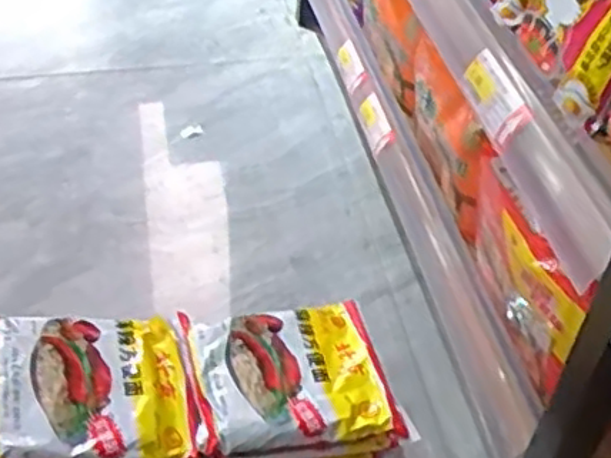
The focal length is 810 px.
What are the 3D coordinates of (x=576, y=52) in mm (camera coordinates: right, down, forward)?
(180, -118, 554)

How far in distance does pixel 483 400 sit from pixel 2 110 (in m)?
0.798

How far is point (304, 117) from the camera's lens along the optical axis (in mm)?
1135

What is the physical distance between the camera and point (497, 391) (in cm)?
69.5

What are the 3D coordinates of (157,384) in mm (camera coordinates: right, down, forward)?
(-114, 120, 616)

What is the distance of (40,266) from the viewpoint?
2.982ft

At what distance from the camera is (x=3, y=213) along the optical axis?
1.002 m

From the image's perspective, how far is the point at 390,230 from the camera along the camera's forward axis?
101.0 cm

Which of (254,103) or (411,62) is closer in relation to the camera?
(411,62)

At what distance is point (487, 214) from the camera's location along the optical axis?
68.9 centimetres

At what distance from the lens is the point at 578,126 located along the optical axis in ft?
1.829

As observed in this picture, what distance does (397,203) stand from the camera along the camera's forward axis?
97.3 cm

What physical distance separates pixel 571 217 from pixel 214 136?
649mm

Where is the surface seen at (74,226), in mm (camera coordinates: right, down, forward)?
(-276, -4, 957)

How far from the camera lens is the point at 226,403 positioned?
613 millimetres

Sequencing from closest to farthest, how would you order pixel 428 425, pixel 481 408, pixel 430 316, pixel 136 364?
pixel 136 364, pixel 481 408, pixel 428 425, pixel 430 316

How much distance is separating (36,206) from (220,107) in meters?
0.306

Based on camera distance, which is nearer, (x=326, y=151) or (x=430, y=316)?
(x=430, y=316)

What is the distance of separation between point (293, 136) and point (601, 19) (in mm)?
617

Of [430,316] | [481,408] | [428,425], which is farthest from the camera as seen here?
[430,316]

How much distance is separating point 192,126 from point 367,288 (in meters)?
0.384

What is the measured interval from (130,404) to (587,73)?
39.3 cm

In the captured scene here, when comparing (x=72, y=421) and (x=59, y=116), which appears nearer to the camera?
(x=72, y=421)
